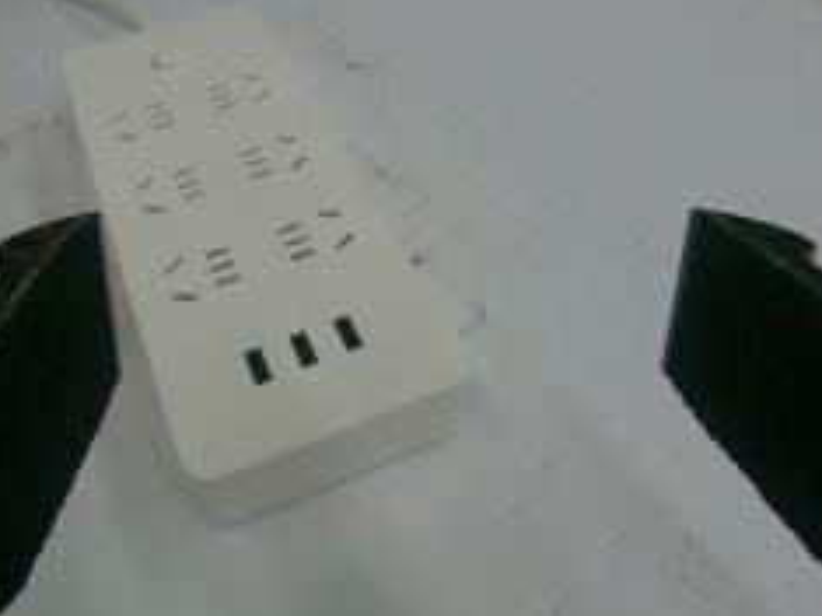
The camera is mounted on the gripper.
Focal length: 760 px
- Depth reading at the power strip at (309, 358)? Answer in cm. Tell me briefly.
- That's 22 centimetres.
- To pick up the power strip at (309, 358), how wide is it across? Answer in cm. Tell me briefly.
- The power strip at (309, 358): about 9 centimetres.
